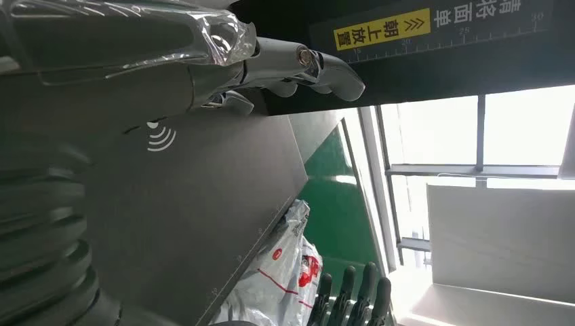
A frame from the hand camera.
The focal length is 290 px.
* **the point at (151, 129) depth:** 25.7 centimeters
